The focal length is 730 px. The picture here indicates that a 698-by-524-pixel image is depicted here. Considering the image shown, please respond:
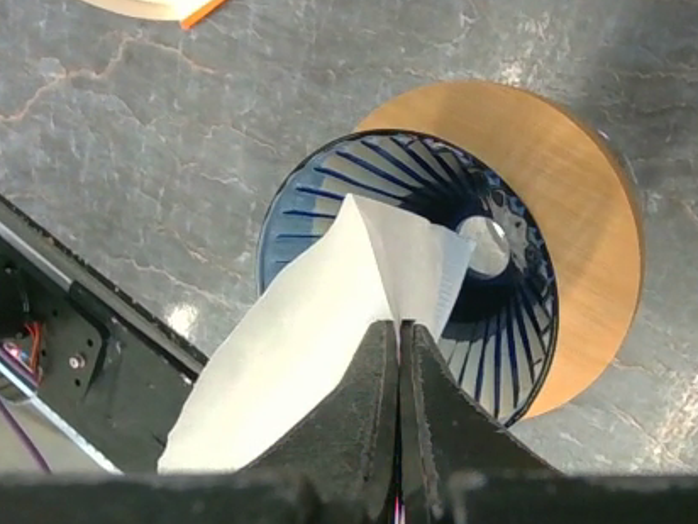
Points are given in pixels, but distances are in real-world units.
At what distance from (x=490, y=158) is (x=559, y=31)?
0.15m

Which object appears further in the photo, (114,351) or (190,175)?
(114,351)

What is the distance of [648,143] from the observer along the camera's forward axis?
34.5 cm

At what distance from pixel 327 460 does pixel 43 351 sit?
573mm

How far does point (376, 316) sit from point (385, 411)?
5.6 centimetres

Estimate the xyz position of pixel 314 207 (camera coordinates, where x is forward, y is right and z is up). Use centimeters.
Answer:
(22.5, -1.0, 1.7)

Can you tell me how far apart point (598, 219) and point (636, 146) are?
0.479 feet

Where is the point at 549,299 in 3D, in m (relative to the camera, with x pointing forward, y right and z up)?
(0.188, 0.053, -0.010)

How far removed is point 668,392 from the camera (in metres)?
0.37

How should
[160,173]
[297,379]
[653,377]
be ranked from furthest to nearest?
1. [160,173]
2. [653,377]
3. [297,379]

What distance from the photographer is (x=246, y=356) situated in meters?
0.18

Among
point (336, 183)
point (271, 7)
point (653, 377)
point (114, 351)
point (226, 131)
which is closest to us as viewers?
point (336, 183)

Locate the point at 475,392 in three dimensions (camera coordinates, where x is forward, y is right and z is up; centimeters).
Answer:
(22.7, 4.0, -4.1)

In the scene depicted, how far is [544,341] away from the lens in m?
0.19

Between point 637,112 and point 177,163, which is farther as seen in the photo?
point 177,163

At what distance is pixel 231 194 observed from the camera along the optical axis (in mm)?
482

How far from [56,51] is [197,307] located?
0.21m

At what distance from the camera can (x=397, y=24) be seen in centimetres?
39.8

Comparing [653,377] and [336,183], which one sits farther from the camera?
[653,377]

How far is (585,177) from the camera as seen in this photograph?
224mm

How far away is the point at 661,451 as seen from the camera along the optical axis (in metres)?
0.37

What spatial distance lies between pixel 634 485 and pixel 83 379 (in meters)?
0.59

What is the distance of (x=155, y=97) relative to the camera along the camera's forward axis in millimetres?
498
